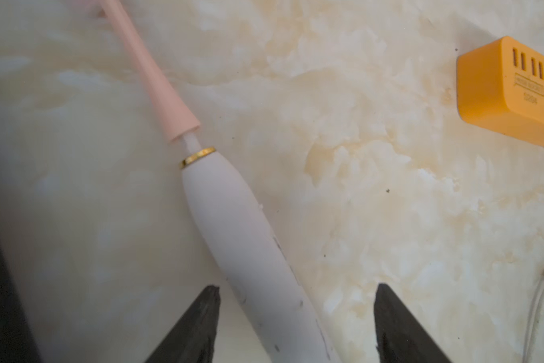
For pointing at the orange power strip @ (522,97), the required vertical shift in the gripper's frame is up.
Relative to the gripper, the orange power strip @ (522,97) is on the right.
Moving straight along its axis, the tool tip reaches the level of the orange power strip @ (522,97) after 4.2 in.
